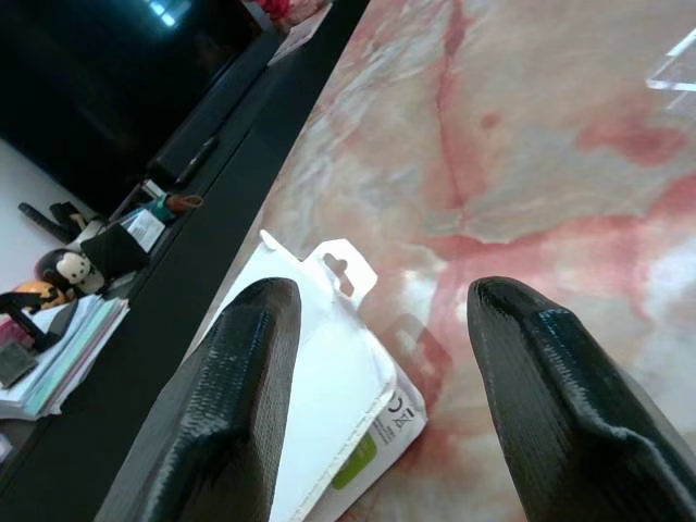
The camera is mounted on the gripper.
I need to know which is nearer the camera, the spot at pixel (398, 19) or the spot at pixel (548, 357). The spot at pixel (548, 357).
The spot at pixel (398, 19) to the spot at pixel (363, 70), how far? Approximately 0.088 m.
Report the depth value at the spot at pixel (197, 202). Approximately 1.019 m.
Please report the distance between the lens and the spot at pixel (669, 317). Approximately 0.128 m.
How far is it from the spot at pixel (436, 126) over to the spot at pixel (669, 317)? Approximately 0.183 m.
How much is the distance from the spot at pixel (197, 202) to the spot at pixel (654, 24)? Approximately 0.947 m.
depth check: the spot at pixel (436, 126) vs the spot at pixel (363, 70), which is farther The spot at pixel (363, 70).
